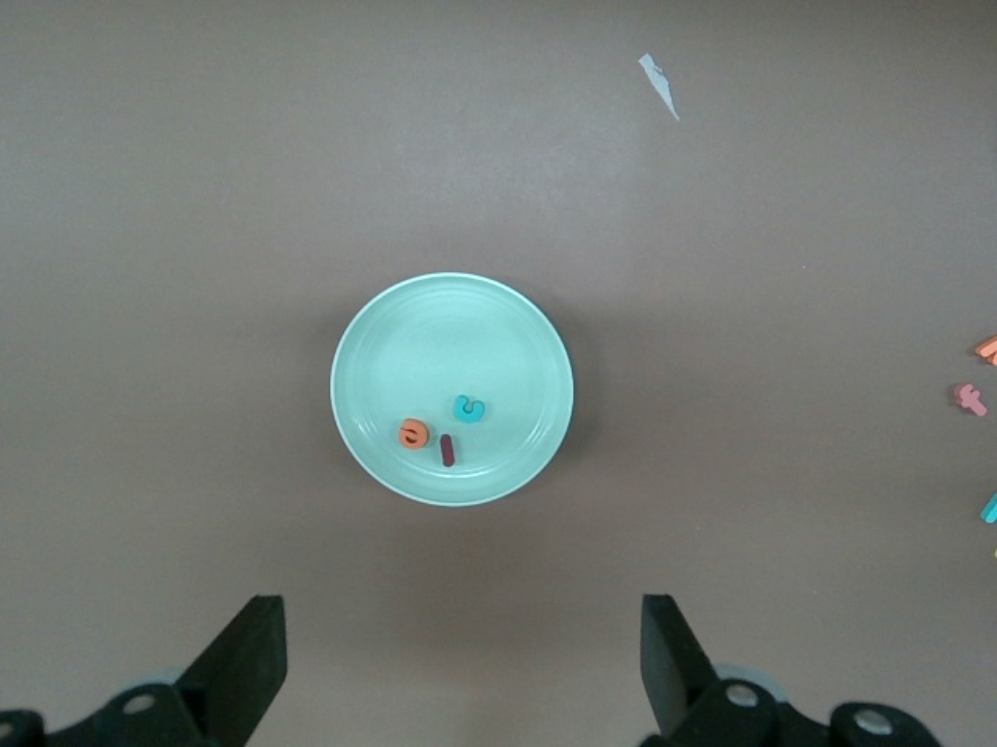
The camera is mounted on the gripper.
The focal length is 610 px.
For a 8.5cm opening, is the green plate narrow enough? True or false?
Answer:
false
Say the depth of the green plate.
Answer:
49.9cm
